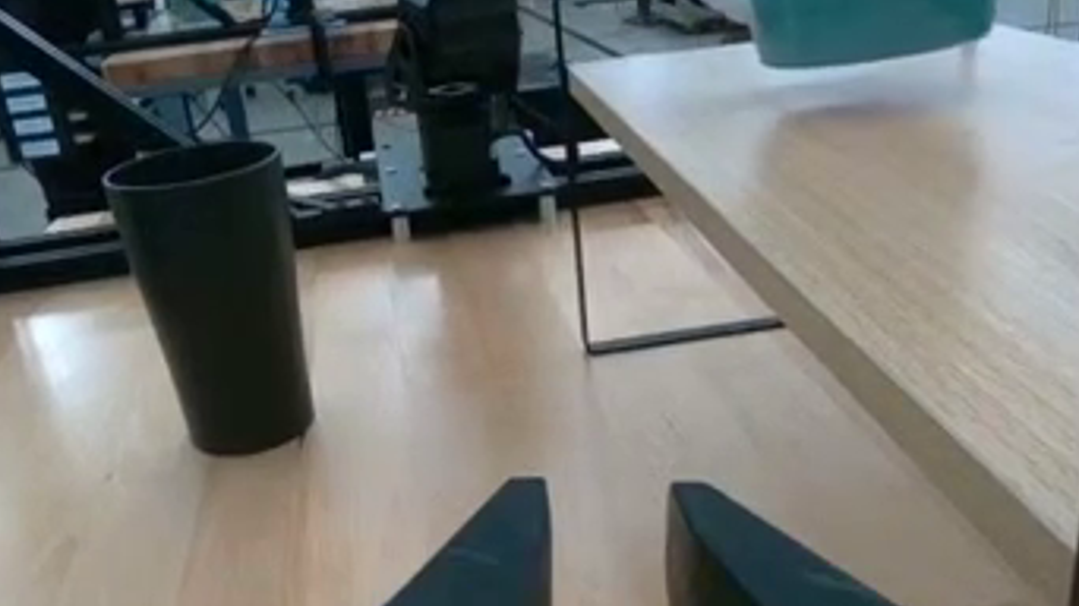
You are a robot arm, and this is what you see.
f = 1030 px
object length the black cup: 0.15 metres
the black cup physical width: 0.06 metres
